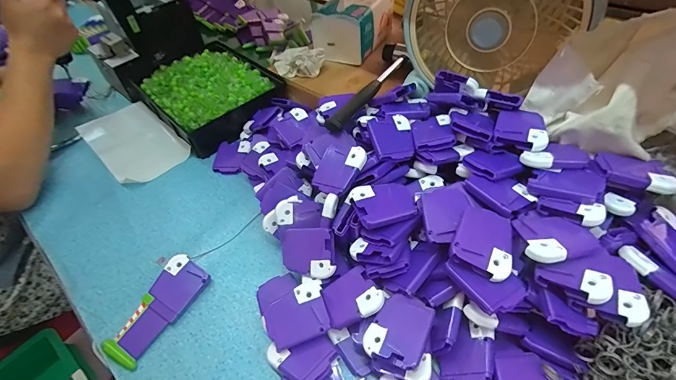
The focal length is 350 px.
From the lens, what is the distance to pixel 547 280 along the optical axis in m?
0.29

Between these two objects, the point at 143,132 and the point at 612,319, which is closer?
the point at 612,319

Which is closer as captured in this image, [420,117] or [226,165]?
[420,117]

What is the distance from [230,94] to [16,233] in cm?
44.1

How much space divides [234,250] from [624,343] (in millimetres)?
398

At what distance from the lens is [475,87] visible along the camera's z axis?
41.7cm

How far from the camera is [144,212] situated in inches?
19.71

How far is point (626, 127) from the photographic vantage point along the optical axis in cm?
33.8

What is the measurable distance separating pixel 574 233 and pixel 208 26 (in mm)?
942

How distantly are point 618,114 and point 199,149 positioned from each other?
538mm

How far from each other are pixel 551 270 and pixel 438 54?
0.37 m

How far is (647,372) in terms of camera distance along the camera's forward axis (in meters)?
0.26

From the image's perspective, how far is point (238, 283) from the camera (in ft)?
1.34

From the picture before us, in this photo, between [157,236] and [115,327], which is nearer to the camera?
[115,327]

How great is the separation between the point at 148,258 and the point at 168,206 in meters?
0.09

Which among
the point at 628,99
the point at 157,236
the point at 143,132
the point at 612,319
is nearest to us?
the point at 612,319

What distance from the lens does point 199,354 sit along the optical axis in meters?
0.36

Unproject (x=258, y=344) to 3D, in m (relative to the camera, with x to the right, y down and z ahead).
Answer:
(-0.083, 0.161, 0.361)

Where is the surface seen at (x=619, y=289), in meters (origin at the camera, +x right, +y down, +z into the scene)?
(0.228, 0.081, 0.283)

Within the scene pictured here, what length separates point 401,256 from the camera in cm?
34.8

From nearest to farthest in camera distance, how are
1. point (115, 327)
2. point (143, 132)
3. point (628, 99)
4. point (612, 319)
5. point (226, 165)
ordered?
point (612, 319) → point (628, 99) → point (115, 327) → point (226, 165) → point (143, 132)

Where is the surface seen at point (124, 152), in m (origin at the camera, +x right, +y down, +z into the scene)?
(-0.380, -0.066, 0.611)

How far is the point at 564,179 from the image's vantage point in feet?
1.15
